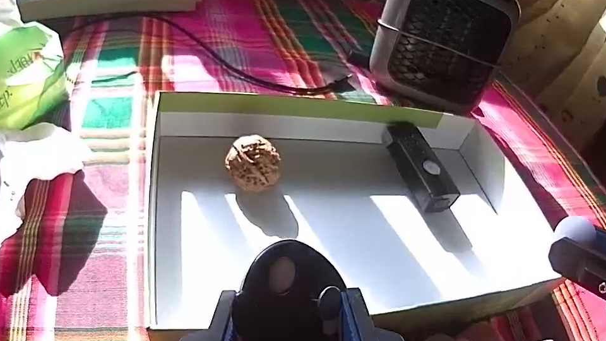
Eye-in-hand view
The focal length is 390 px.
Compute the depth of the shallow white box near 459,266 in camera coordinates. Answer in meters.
0.222m.
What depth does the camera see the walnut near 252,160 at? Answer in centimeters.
20.8cm.
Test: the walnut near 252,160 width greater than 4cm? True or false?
False.
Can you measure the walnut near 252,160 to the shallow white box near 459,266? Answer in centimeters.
14.0cm.
